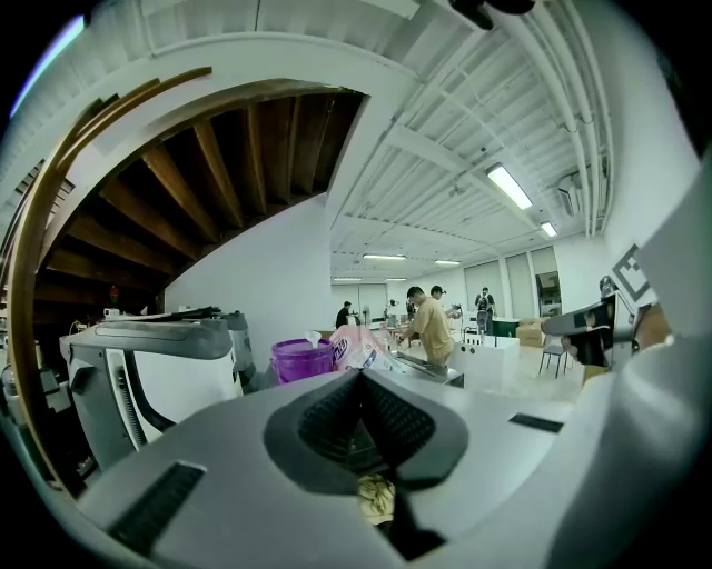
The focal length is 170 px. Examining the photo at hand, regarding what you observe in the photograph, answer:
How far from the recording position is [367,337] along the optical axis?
1.608ft

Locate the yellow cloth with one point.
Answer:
(376,496)

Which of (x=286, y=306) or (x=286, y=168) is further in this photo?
(x=286, y=306)

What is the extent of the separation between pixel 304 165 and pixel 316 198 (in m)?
0.568

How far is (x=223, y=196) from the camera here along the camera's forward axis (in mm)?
929

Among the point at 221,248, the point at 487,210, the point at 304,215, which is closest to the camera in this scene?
the point at 221,248

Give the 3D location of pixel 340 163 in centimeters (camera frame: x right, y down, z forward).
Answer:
(-12.5, -109.2, 130.2)

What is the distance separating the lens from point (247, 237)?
149.9 cm

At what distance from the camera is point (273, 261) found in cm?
160.5

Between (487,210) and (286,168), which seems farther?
(487,210)

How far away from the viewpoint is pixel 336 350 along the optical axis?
457 mm

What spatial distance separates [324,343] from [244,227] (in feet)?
5.297

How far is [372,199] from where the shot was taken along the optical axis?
2.233 meters

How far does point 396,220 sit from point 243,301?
105.00 inches

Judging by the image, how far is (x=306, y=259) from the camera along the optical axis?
178.0 centimetres

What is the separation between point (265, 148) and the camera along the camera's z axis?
903 mm

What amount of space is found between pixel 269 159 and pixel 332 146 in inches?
23.15

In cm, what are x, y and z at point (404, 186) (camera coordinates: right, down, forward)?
(64.0, -129.7, 194.1)
